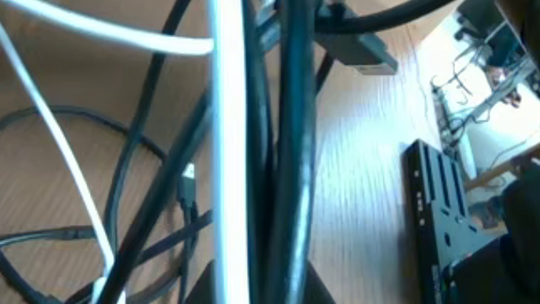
The point at (382,179) lies at roughly 56.3 centimetres from the camera.
The 3D distance between the point at (382,179) and the point at (483,149) comes to 213.8 centimetres.
The estimated depth of the point at (433,289) from the camera is 46.4 centimetres.
Measured from the camera, the point at (473,127) is 255.8 centimetres away.
The point at (483,149) appears at a camera distance of 251.7 centimetres.
The point at (433,289) and the point at (473,127) sit about 226.1 centimetres from each other.
Between the point at (418,214) and the point at (198,273), the lens is nearest to the point at (198,273).
The distance separating the point at (198,273) and the point at (418,214) is roughly 25.9 centimetres.
